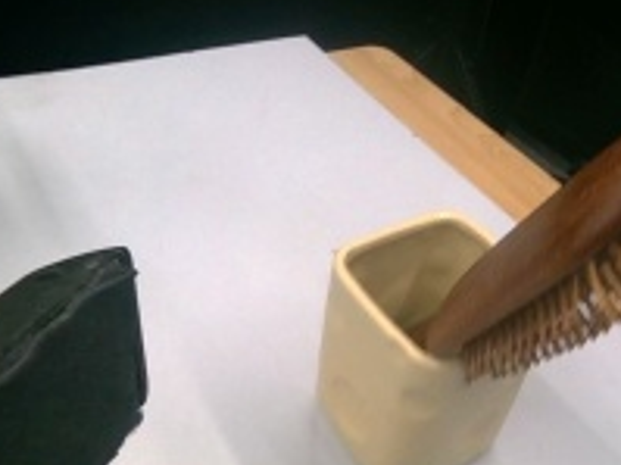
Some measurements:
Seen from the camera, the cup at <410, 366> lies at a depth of 267 mm.
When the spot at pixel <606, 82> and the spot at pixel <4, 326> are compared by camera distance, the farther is the spot at pixel <606, 82>.
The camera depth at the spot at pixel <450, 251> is 340 mm.
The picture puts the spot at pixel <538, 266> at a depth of 214 mm.
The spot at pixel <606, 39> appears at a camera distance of 1493 mm.
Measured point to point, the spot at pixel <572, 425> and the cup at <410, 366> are 160 mm apart.
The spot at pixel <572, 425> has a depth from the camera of 370 mm.
